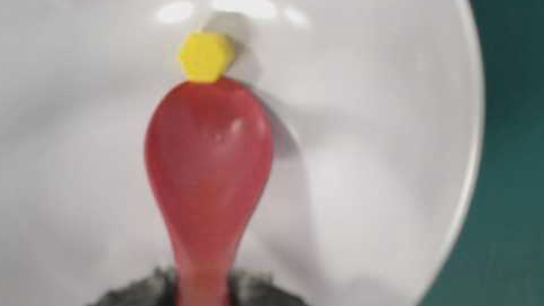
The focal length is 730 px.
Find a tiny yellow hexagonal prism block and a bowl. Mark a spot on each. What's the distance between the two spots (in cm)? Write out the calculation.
Tiny yellow hexagonal prism block: pixel (207, 57), depth ≈ 20.0 cm
Bowl: pixel (26, 230), depth ≈ 21.4 cm
Offset in the image plane ≈ 7.1 cm
Depth offset = 21.4 - 20.0 = 1.4 cm
Straight-line distance = √(offset in the image plane² + depth offset²) = √(7.1² + 1.4²) = 7.2 cm
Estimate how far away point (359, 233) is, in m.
0.194
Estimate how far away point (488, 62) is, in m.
0.217
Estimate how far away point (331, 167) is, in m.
0.208
